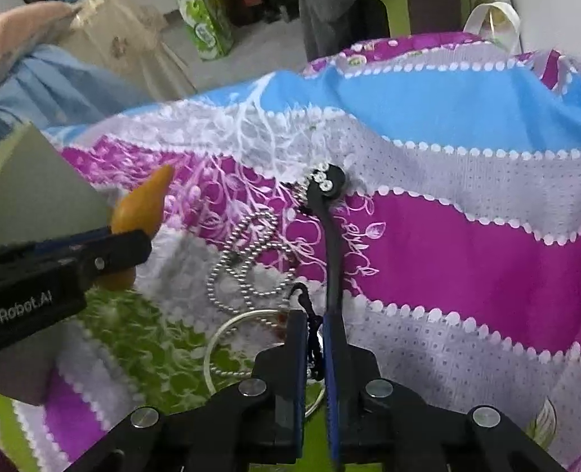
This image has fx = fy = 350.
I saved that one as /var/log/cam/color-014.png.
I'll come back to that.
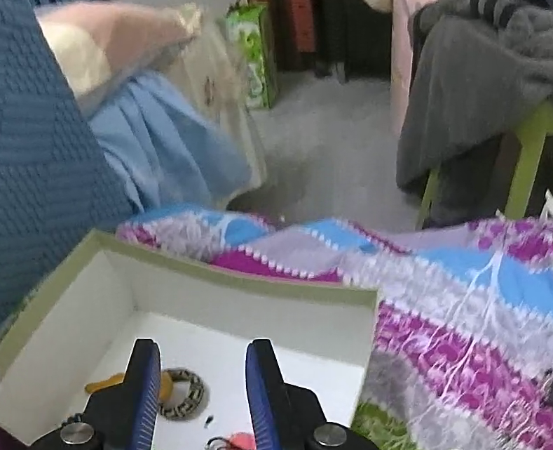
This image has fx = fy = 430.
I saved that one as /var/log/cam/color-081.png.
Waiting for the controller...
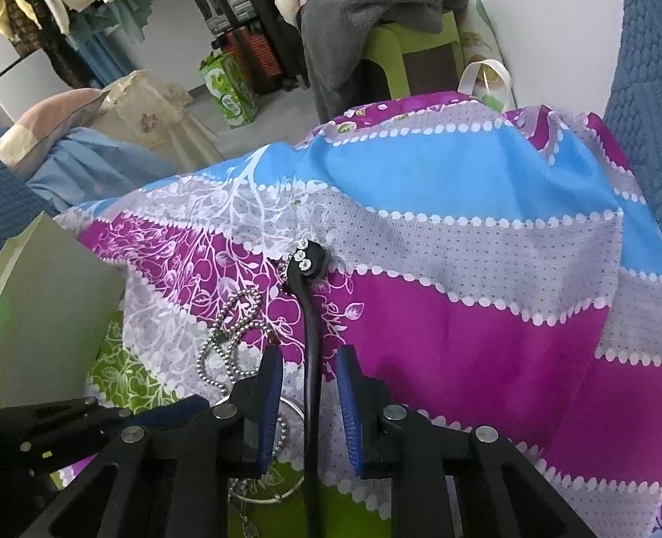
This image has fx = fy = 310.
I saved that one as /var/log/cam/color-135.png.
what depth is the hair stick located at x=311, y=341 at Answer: 15.4 centimeters
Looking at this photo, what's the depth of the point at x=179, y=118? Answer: 67.0 centimeters
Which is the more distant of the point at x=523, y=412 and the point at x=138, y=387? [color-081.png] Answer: the point at x=523, y=412
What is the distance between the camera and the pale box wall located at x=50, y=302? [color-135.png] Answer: 15.7 centimeters
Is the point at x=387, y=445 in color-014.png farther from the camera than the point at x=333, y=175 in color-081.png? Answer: no
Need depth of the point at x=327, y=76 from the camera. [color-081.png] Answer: 162.1 centimeters
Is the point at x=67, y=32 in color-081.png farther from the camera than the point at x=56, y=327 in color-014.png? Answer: yes
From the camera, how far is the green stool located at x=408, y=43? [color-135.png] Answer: 41.8 centimeters
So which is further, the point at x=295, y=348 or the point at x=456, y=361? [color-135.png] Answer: the point at x=295, y=348
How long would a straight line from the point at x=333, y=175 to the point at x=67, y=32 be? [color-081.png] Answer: 87.8 centimeters
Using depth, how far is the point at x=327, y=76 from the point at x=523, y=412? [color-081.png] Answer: 151.5 centimeters
